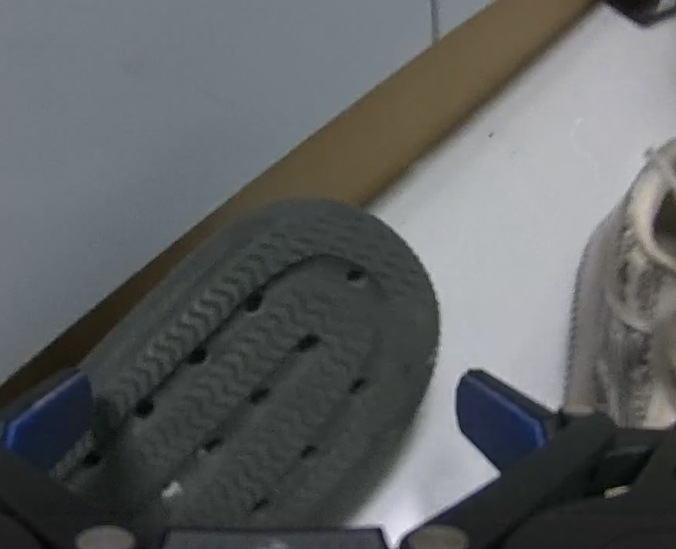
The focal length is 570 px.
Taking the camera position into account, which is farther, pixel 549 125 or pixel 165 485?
pixel 549 125

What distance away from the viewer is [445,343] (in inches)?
10.45

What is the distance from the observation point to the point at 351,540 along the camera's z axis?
2.50 inches

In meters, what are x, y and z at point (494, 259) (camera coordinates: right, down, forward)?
(0.082, -0.007, 0.289)

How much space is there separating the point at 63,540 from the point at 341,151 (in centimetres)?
25.3

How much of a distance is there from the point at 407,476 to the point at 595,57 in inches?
12.86

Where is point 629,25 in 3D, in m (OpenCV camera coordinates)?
(0.245, -0.196, 0.386)

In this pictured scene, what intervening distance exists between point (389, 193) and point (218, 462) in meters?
0.197

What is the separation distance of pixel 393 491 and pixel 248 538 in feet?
0.589

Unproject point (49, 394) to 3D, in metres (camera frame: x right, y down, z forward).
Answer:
(-0.060, 0.026, 0.106)

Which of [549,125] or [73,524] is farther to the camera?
[549,125]

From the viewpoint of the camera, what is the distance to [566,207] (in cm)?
30.1

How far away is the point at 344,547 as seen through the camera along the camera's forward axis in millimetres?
63

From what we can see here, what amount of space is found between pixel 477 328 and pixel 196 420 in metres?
0.151

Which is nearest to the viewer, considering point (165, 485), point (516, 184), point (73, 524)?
point (73, 524)

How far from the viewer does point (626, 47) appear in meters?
0.372

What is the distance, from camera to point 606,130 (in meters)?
0.329

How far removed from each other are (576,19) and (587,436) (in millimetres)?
413

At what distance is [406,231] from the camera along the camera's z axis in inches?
11.97

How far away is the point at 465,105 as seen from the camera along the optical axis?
344 mm

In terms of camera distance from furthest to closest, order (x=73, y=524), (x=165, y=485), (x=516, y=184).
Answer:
(x=516, y=184) > (x=165, y=485) > (x=73, y=524)

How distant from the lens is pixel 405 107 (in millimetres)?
307
